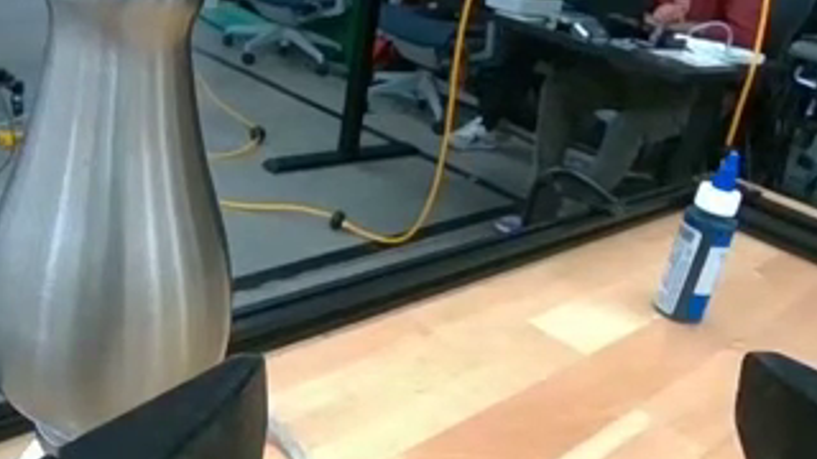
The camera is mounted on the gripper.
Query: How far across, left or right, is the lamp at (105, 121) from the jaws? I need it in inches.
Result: 2.9 in left.
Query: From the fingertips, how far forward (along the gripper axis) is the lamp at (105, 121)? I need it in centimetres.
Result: 6.3 cm.
